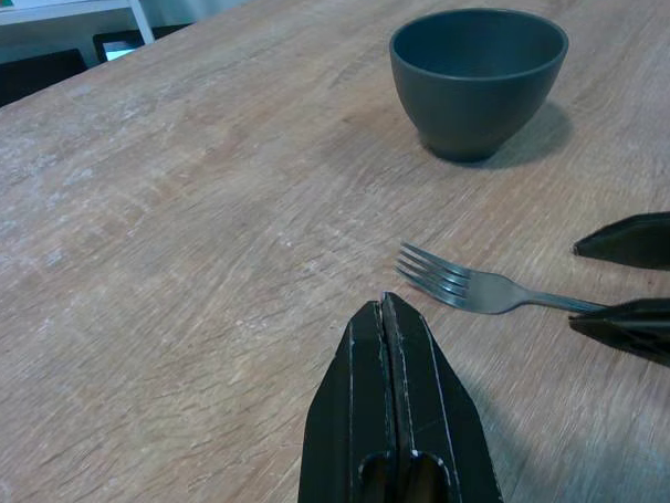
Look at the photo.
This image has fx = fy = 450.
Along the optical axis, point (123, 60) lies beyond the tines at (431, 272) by 21.6 cm.
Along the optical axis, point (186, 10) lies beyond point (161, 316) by 85.9 cm.
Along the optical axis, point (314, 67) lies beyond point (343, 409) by 31.0 cm.
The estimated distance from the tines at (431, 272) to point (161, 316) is 13.1 cm.
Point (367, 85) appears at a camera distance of 35.0 cm.
